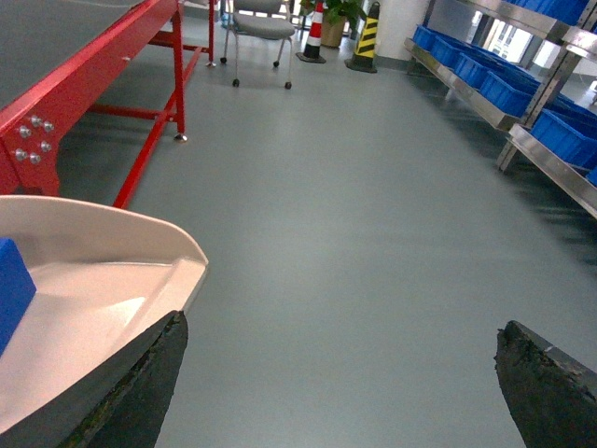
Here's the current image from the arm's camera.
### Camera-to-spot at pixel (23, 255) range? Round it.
Its depth is about 10 inches.

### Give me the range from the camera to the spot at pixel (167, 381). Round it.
Around 4 inches.

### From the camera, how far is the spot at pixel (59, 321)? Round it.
Roughly 9 inches.

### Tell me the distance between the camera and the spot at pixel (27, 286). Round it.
The spot at pixel (27, 286) sits about 9 inches away.

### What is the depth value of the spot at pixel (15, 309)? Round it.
It's about 9 inches away.

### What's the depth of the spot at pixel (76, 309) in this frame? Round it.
I'd say 10 inches.

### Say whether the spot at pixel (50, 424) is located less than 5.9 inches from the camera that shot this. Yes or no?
yes

